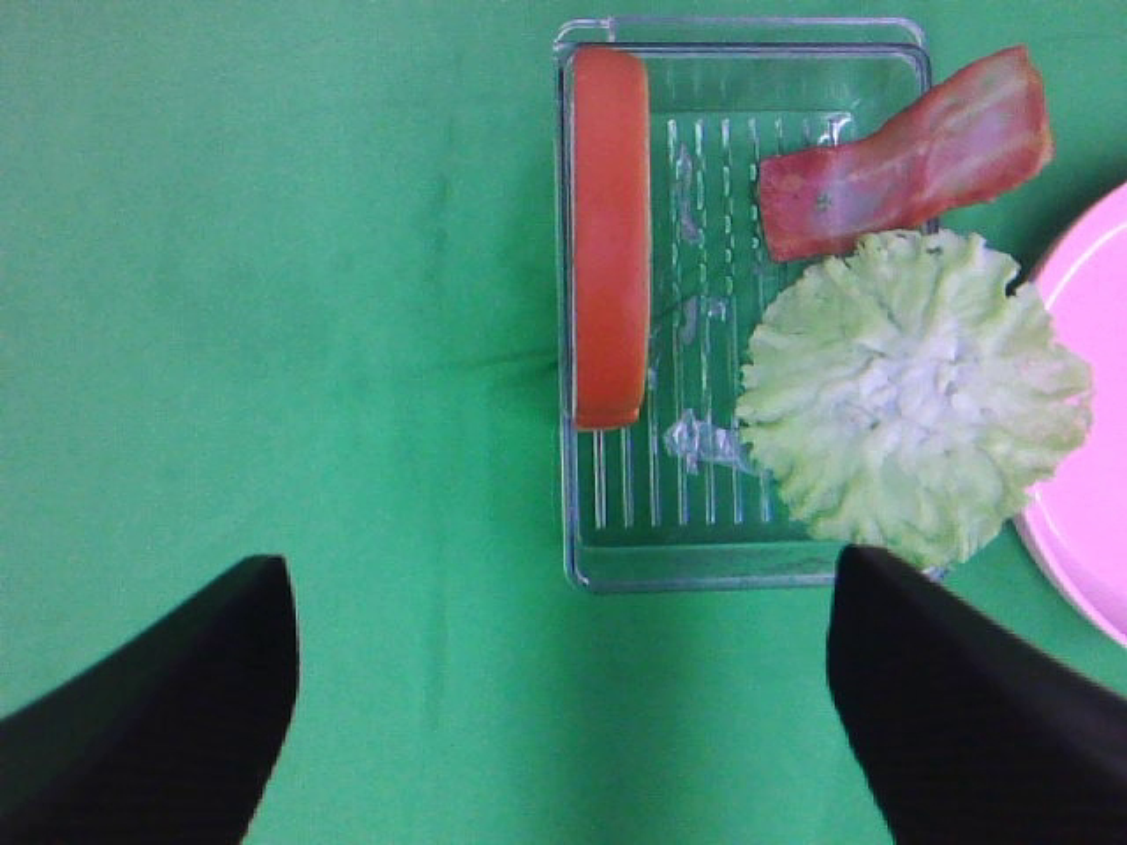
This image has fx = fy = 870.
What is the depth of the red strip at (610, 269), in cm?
23.2
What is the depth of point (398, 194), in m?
0.344
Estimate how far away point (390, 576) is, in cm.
33.8
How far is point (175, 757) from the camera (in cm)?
8.6
